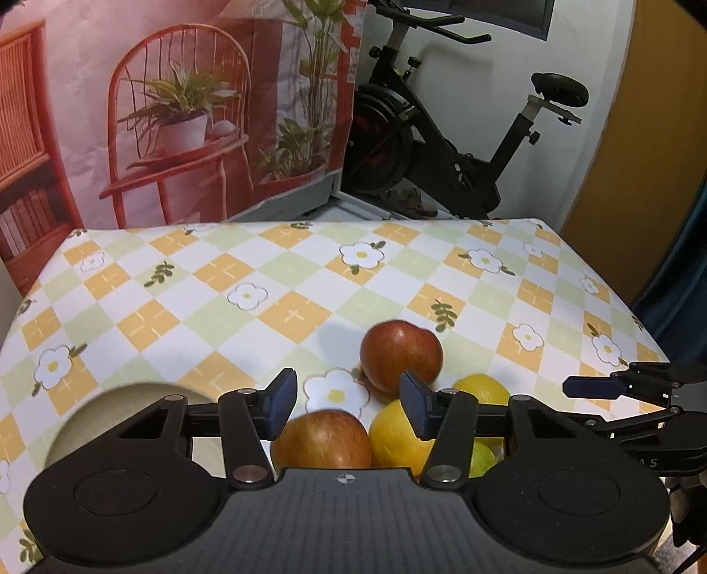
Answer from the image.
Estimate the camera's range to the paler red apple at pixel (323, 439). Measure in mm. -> About 185 mm
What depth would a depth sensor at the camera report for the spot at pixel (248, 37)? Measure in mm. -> About 629 mm
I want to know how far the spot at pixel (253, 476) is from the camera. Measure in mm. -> About 60 mm
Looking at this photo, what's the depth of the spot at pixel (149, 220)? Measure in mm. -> About 710 mm
